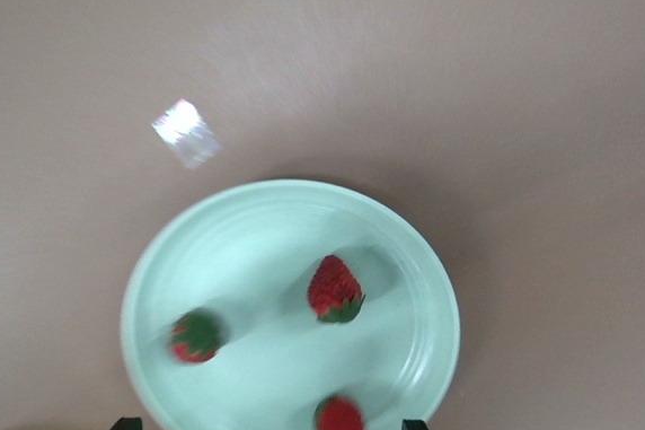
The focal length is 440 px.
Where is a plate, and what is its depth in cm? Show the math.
Position in the image: (291, 325)
Edge pixels: (121, 330), (459, 330)
Apparent span = 459 - 121 = 338 px
True span ≈ 19.8 cm
Depth = focal length × true span / apparent span = 440 × 19.8 / 338 = 25.8 cm
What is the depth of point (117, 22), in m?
0.23
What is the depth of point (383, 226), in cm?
24.4
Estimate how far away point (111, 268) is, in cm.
27.3
